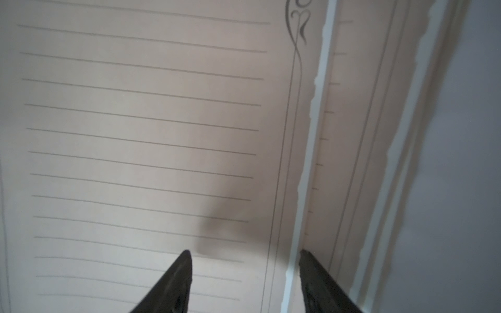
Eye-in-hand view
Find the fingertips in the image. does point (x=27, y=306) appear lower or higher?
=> Lower
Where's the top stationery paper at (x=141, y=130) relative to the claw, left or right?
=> Left
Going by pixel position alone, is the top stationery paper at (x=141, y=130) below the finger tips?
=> No
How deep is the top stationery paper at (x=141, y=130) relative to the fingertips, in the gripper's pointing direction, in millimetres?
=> 25 millimetres
